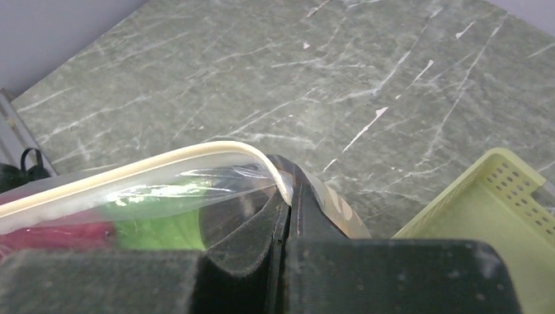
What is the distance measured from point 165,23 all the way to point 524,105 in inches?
24.86

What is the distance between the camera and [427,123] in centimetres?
50.7

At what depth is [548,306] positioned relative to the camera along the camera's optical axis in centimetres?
39.0

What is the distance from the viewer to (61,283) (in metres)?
0.03

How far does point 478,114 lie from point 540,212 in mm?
165

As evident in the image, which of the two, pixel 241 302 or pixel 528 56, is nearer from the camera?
pixel 241 302

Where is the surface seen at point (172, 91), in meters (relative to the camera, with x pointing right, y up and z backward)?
(-0.176, 0.111, -0.620)

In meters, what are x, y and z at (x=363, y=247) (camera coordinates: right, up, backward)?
(0.008, -0.009, -0.034)

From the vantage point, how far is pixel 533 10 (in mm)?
525

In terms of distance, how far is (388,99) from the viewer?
53.5 centimetres

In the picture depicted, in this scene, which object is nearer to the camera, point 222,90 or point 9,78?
point 222,90

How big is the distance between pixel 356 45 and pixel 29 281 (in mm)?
605

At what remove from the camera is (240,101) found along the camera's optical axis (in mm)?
585

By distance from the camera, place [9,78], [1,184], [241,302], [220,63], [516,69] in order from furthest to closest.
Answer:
[9,78]
[220,63]
[516,69]
[1,184]
[241,302]

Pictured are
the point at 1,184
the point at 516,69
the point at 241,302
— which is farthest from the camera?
the point at 516,69

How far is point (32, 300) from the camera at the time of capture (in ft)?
0.11

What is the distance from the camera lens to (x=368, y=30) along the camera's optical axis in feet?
1.94

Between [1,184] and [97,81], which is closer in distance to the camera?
[1,184]

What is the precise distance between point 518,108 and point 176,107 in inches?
20.90

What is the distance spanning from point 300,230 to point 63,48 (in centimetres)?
77.0

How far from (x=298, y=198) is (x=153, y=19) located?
68.6 cm

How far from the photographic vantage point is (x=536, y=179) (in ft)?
1.21

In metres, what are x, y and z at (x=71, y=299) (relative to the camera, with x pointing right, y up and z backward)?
(-0.018, -0.012, -0.033)
